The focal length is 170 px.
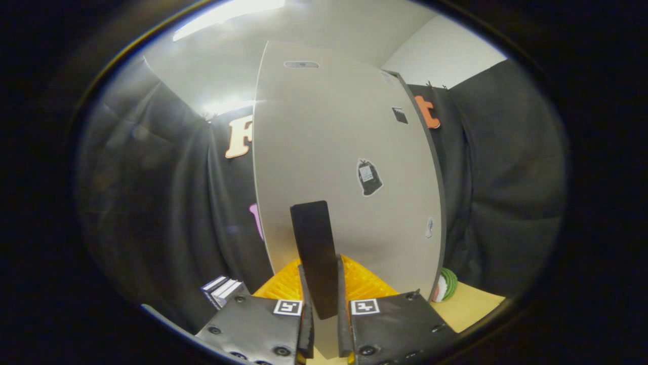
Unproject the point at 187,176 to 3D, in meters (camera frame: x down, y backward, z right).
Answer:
(-0.074, -0.609, -0.706)

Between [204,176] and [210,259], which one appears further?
[204,176]

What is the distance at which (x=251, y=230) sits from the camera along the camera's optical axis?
747 millimetres

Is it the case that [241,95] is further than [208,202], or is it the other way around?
[241,95]

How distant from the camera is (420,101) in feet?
2.45

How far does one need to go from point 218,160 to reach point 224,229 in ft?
1.47

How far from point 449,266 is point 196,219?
4.974ft

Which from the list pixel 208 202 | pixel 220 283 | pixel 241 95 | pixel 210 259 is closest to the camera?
pixel 220 283

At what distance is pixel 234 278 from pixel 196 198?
1.832ft

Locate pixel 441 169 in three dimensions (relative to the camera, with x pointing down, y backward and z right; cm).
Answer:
(-11.9, -73.4, 60.4)

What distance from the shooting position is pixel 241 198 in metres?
0.77

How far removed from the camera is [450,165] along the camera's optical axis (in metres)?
0.71

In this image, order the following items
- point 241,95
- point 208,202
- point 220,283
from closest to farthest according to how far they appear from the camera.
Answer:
point 220,283 → point 208,202 → point 241,95

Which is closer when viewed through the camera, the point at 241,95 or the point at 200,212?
the point at 200,212

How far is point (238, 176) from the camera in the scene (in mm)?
775

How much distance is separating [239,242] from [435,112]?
4.536 ft

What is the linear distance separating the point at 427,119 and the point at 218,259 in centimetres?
146.9

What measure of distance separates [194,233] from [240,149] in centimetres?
56.1

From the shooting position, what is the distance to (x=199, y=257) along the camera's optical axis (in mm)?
559

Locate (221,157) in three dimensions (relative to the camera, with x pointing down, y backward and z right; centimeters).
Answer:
(-20.7, -79.6, -60.8)

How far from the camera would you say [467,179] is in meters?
0.69

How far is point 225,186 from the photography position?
2.557 feet

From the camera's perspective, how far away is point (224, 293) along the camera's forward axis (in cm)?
36.3
